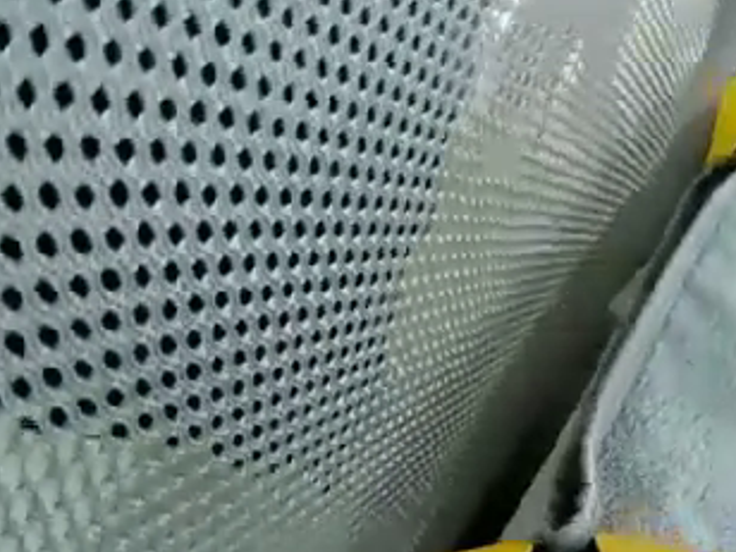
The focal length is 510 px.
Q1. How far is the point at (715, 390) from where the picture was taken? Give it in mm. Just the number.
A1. 126

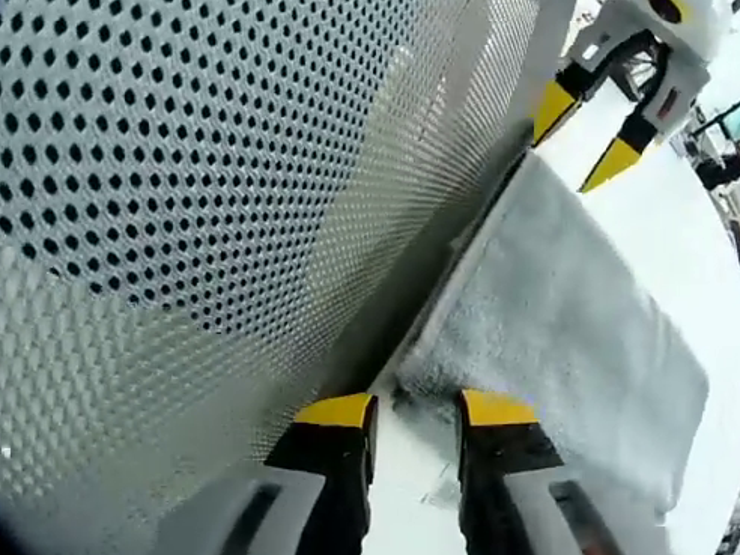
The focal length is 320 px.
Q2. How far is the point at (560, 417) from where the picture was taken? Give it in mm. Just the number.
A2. 142

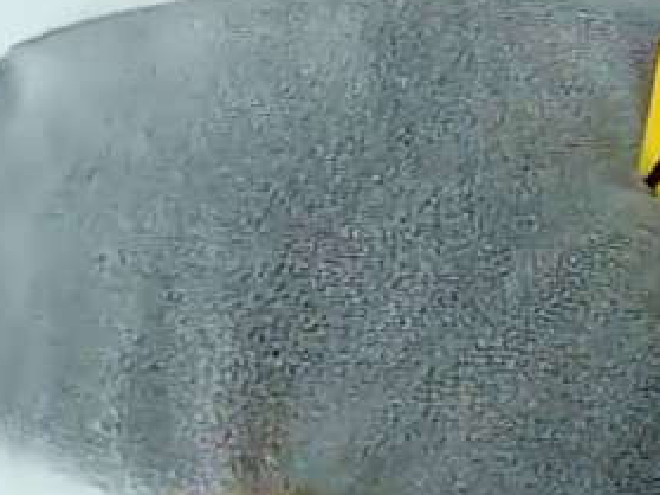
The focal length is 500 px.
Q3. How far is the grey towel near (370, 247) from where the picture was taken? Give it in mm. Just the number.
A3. 132

